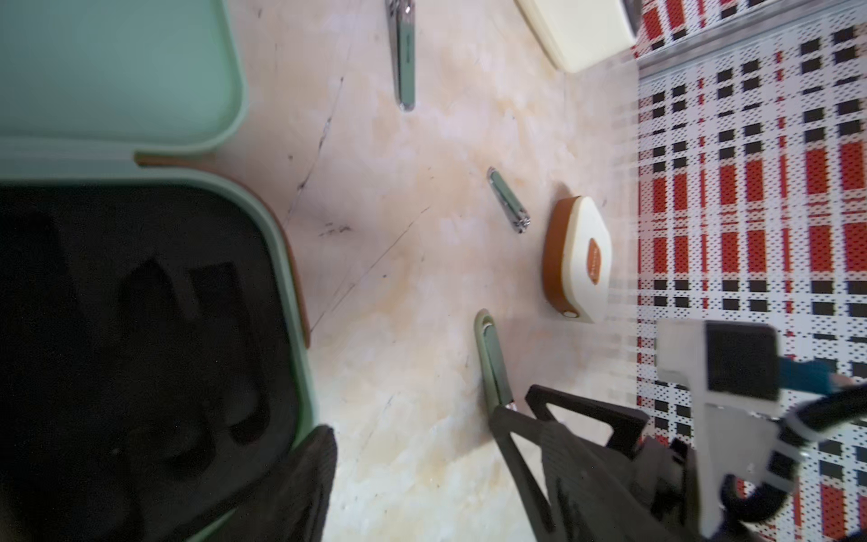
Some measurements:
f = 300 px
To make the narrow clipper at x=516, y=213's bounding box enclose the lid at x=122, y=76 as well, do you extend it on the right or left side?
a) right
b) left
b)
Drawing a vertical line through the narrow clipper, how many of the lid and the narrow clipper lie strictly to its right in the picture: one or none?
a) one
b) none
b)
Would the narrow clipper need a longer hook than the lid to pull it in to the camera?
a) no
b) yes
b)
